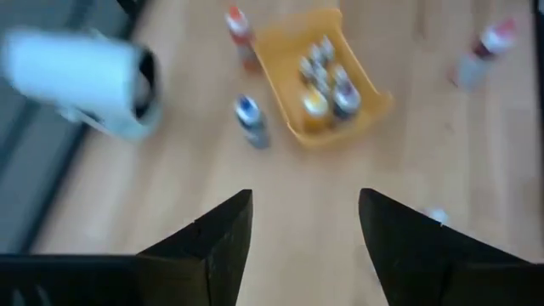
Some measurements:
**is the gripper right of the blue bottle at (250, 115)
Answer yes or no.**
yes

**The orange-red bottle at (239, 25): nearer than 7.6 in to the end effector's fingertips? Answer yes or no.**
no

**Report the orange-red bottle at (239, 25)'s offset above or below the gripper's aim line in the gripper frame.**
up by 3.8 in

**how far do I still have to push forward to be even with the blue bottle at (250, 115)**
10.1 in

